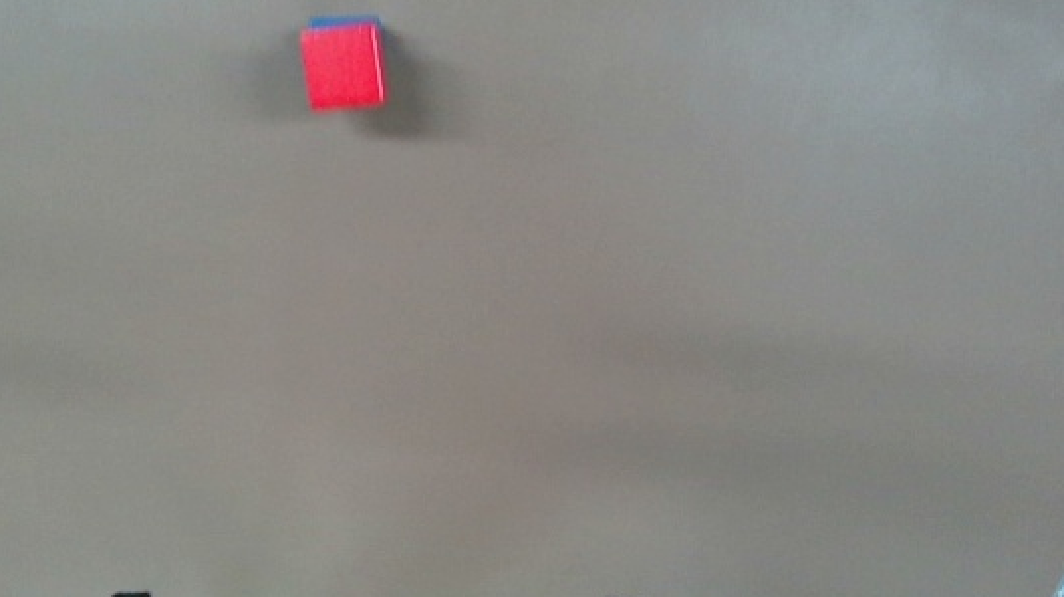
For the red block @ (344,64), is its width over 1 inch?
Yes
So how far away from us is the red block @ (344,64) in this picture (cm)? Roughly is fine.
Roughly 51 centimetres
